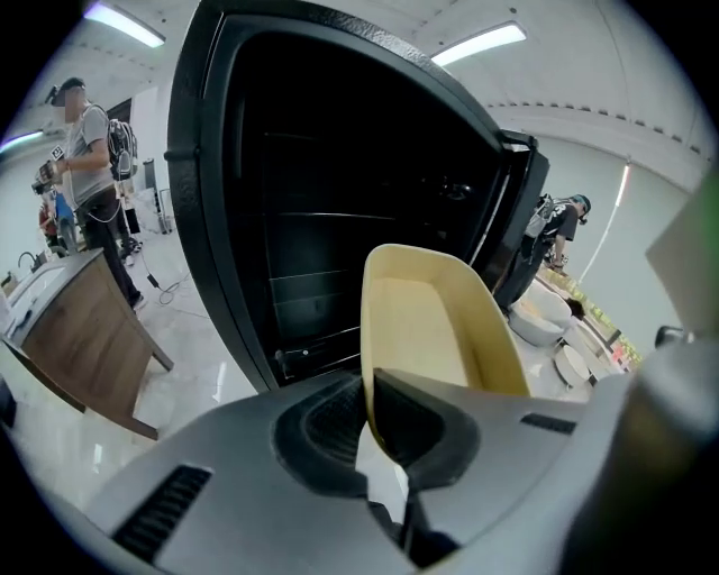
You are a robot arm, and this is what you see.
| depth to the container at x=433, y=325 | 5.9 in. |
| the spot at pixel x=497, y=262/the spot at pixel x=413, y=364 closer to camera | The spot at pixel x=413, y=364. |
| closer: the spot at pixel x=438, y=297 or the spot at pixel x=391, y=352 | The spot at pixel x=391, y=352. |
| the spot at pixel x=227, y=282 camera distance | 4.2 in. |
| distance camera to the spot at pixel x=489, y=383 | 4.7 in. |
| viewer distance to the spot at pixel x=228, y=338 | 5.3 in. |
